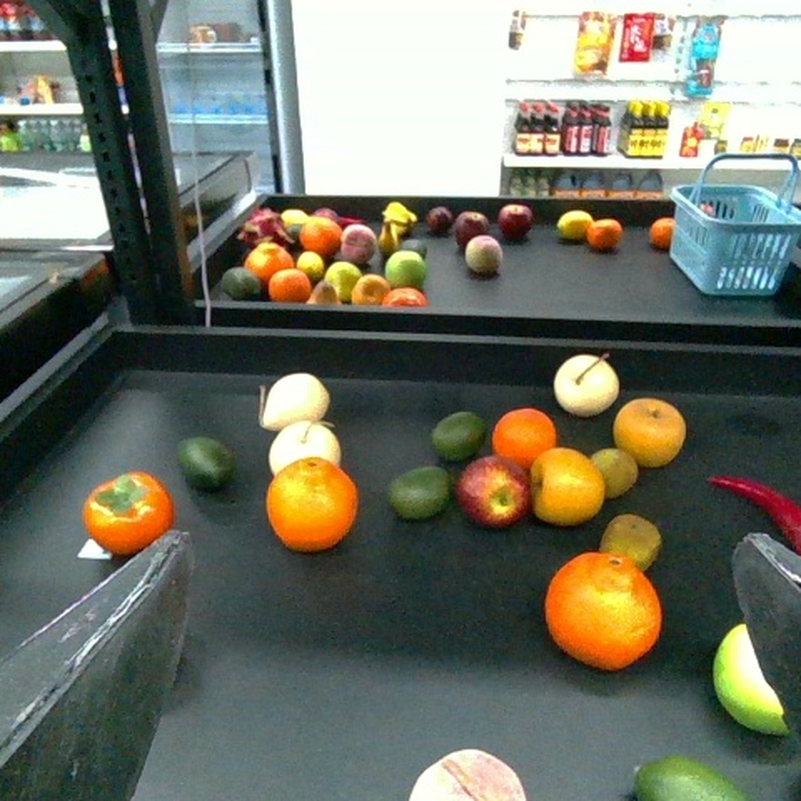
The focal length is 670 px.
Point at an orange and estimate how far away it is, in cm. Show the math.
Location: (601, 604)
Opposite edges: (564, 650), (641, 572)
Size in pixels = sqrt((641 - 564)^2 + (650 - 572)^2) = 110 px
Actual size: about 9.6 cm
Distance = focal length * actual size / size in pixels = 670 * 9.6 / 110 = 58.5 cm
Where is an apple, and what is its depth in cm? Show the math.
Location: (494, 484)
Opposite edges: (456, 495), (529, 488)
Size in pixels = sqrt((529 - 456)^2 + (495 - 488)^2) = 73 px
Actual size: about 8.1 cm
Distance = focal length * actual size / size in pixels = 670 * 8.1 / 73 = 74.3 cm
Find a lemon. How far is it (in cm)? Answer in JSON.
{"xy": [573, 226], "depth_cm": 168.9}
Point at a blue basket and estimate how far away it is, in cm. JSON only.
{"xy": [735, 237], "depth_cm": 134.1}
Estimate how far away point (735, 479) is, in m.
0.804
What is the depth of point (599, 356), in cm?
101.5
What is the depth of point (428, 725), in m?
0.544
